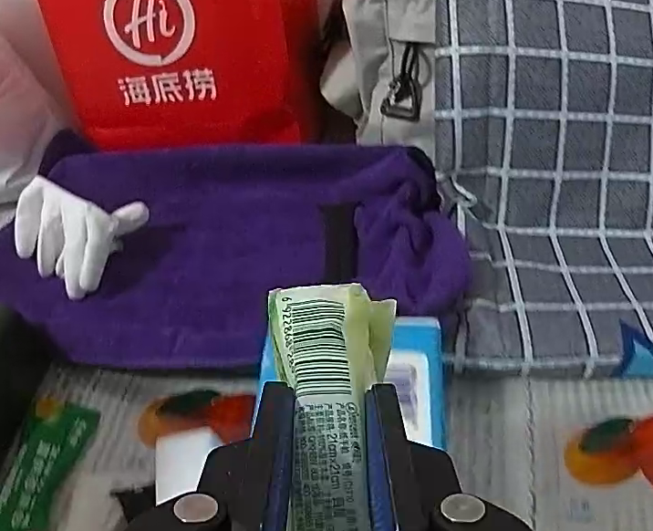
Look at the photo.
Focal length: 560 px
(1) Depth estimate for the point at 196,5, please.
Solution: Approximately 0.405 m.
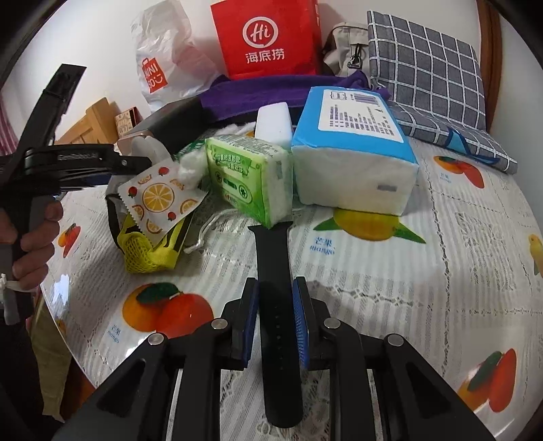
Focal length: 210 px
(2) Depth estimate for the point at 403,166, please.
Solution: Approximately 0.113 m.
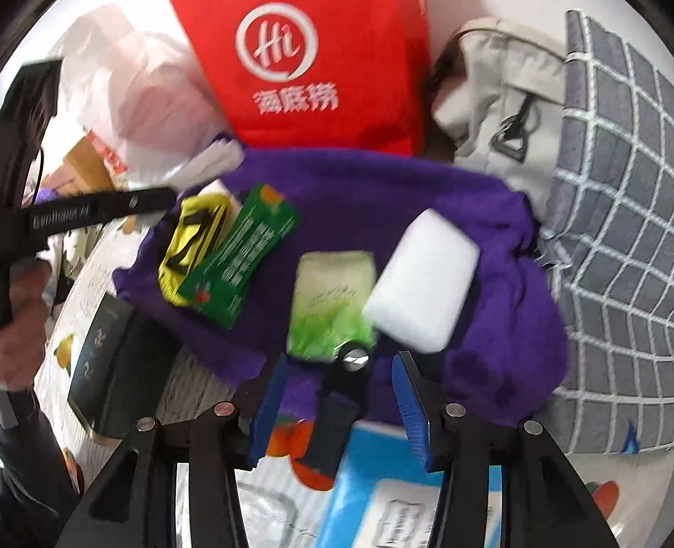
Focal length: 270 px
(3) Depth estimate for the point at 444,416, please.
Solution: Approximately 0.069 m.
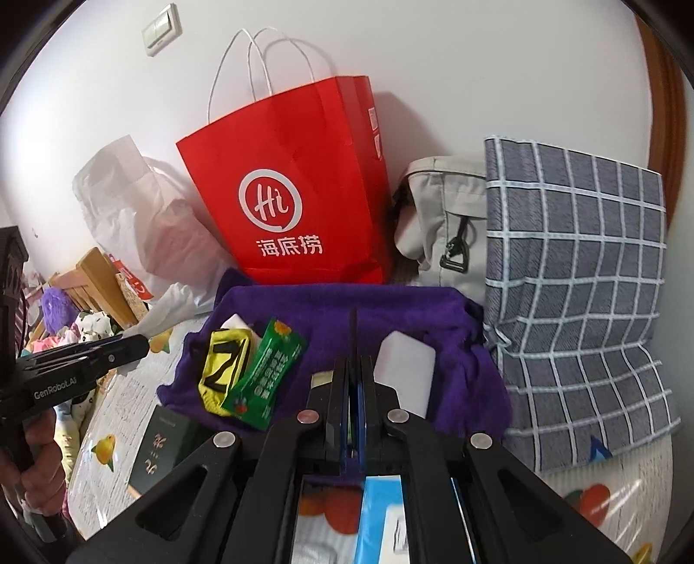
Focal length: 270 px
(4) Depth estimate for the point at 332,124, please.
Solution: Approximately 0.213 m.
